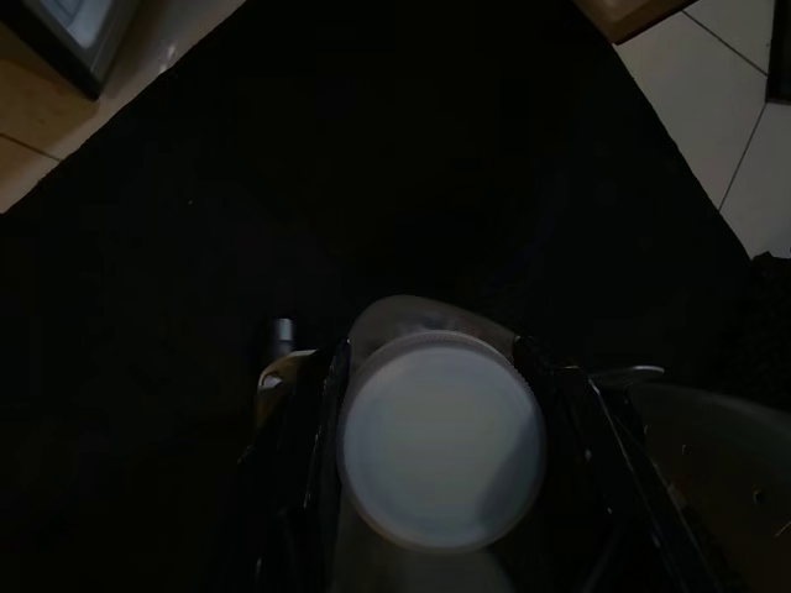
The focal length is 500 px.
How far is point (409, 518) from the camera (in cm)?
8.0
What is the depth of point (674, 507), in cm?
6.6
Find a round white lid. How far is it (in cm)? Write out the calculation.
Position in the image: (440, 447)
Edge pixels: (441, 332), (441, 550)
Size in pixels = 550 - 332 = 218 px
Actual size ~ 3.5 cm
Distance = focal length * actual size / size in pixels = 500 * 3.5 / 218 = 8.0 cm
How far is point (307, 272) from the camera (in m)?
0.546
